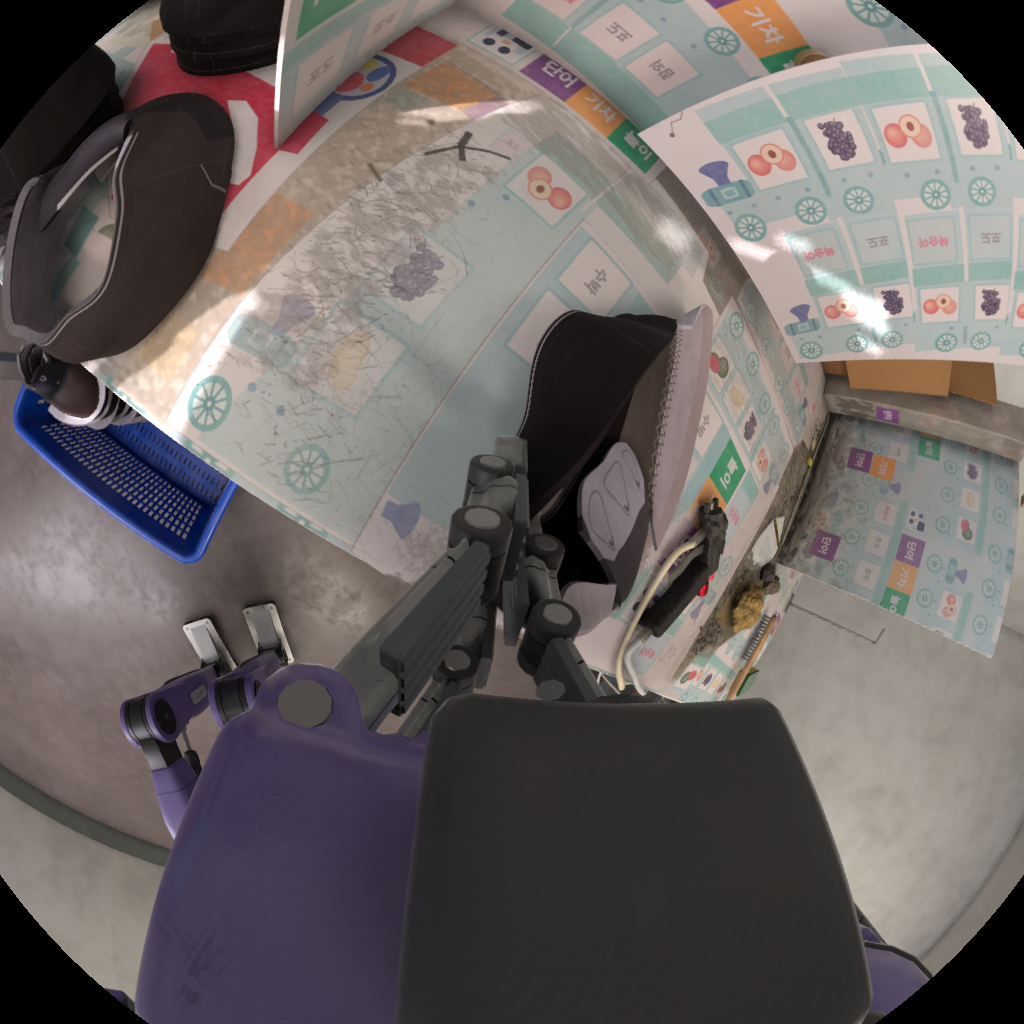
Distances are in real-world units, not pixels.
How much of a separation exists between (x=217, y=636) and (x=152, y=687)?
367 millimetres

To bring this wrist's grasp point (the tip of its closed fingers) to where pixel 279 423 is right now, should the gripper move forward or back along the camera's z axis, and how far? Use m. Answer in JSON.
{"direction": "forward", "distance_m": 0.039}

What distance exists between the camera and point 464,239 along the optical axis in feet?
0.698

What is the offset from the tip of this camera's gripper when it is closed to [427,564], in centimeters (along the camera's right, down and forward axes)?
(-6.0, 2.8, 11.5)

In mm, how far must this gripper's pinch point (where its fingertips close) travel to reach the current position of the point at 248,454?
166

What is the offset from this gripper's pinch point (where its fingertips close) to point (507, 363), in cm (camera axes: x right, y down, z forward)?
(-0.1, -11.7, 10.3)

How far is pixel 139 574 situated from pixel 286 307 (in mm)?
1019

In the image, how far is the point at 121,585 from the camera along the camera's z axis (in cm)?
61.6

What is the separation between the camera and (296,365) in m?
0.188

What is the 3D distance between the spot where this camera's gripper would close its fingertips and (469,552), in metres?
0.077

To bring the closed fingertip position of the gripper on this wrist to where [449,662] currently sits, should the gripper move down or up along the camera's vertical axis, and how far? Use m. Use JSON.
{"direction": "down", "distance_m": 0.037}

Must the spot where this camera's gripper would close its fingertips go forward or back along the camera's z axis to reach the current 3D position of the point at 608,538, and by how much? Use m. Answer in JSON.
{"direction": "forward", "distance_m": 0.030}

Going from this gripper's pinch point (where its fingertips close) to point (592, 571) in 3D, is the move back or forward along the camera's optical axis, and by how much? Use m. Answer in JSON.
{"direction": "forward", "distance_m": 0.040}

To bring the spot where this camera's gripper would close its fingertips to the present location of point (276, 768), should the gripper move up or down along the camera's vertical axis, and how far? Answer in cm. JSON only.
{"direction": "down", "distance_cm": 1.8}

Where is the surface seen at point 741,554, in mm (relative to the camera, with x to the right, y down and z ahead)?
(384, 71, 550)

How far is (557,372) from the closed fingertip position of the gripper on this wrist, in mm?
80

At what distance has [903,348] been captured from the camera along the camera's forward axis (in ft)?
0.732

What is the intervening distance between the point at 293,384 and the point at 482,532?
18.2cm

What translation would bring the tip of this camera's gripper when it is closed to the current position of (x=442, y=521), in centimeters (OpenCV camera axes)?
(-4.7, -0.4, 11.2)

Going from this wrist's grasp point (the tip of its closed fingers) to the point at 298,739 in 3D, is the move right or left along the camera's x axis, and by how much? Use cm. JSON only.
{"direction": "left", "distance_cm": 2.3}
